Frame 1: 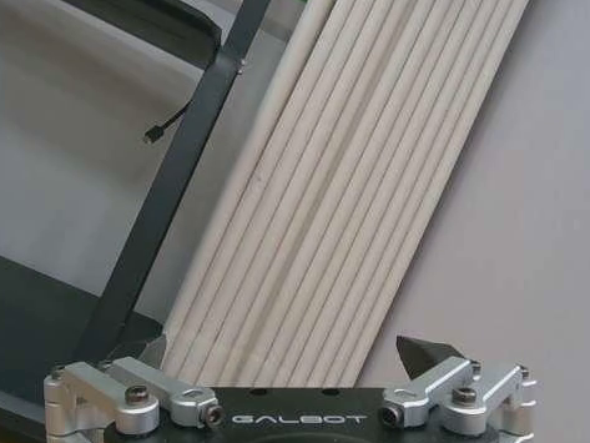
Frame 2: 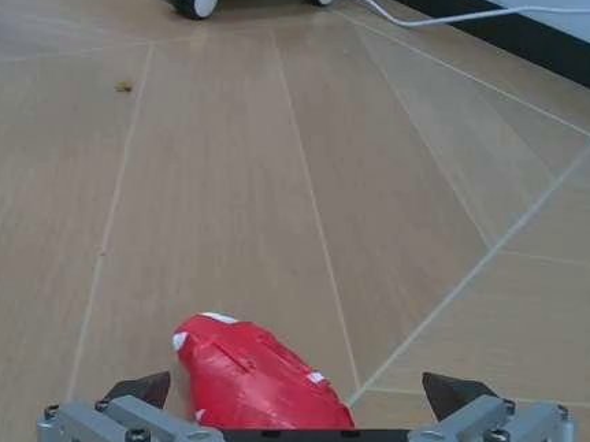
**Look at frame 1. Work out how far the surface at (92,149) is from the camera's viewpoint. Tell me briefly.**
Roughly 86.0 cm.

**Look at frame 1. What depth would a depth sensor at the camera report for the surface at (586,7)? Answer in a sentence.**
It's 74.1 cm away.

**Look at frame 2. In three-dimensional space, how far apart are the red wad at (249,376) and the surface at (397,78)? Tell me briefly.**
Somewhere around 55.2 cm.

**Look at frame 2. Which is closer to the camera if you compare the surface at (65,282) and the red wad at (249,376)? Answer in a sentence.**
The red wad at (249,376) is closer.

